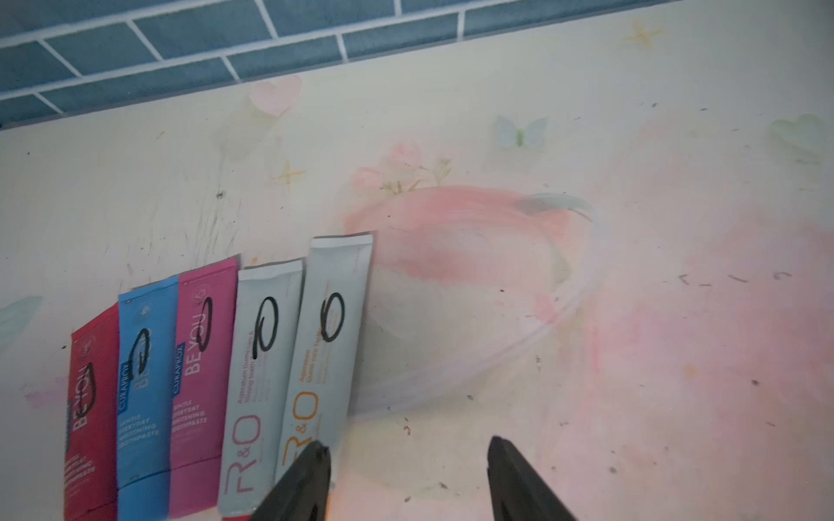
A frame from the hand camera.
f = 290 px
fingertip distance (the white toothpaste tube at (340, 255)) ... 0.141 meters
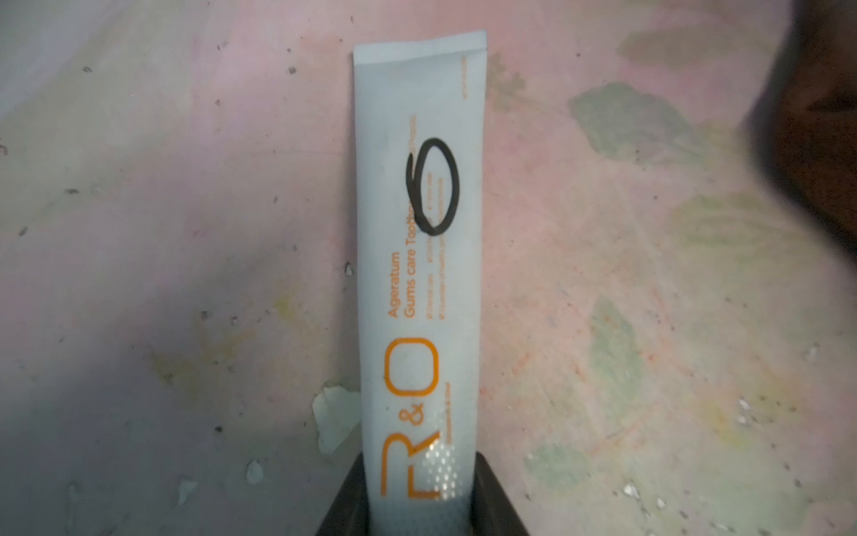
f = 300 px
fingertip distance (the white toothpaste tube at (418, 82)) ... 0.113 meters
